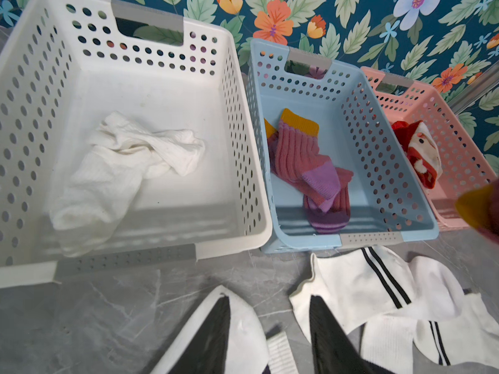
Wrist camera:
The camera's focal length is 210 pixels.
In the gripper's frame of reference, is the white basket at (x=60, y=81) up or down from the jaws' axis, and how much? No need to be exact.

The TCP, moving up or down in the gripper's own frame to center on the white basket at (x=60, y=81), needs to go 83 mm up.

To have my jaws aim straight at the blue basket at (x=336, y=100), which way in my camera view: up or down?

Up from the camera's view.

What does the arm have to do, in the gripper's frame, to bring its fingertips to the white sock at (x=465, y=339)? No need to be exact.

Shift 268 mm right, 220 mm down and 108 mm forward.

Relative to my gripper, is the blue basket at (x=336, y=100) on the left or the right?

Should be right.

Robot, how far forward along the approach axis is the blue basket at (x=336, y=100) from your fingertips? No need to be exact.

384 mm from the fingertips.

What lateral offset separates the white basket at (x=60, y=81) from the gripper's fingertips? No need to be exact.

245 mm left, roughly.

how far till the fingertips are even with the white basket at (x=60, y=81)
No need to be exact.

204 mm from the fingertips.

